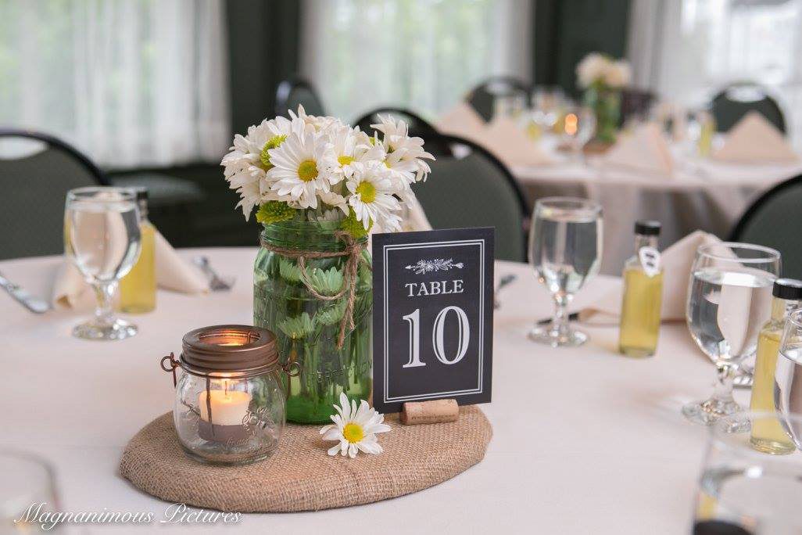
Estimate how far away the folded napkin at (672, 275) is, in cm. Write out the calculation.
Opposite edges: (593, 326), (719, 238)
Actual span ≈ 22.1 cm
Span in the image = √((719 − 593)² + (326 − 238)²) = 154 px
Focal length ≈ 910 px
Depth = focal length × actual span ÷ span in the image = 910 × 22.1 ÷ 154 = 130.6 cm
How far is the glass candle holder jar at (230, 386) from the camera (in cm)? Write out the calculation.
Opposite edges: (222, 324), (222, 465)
Actual span ≈ 12.0 cm
Span in the image = 465 − 324 = 141 px
Depth = focal length × actual span ÷ span in the image = 910 × 12.0 ÷ 141 = 77.4 cm
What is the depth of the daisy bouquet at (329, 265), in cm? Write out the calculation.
Opposite edges: (384, 116), (305, 424)
Actual span ≈ 30.1 cm
Span in the image = √((384 − 305)² + (424 − 116)²) = 318 px
Depth = focal length × actual span ÷ span in the image = 910 × 30.1 ÷ 318 = 86.1 cm
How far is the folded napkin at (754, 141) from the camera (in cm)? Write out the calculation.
Opposite edges: (711, 156), (798, 156)
Actual span ≈ 31.3 cm
Span in the image = 798 − 711 = 87 px
Depth = focal length × actual span ÷ span in the image = 910 × 31.3 ÷ 87 = 327.4 cm
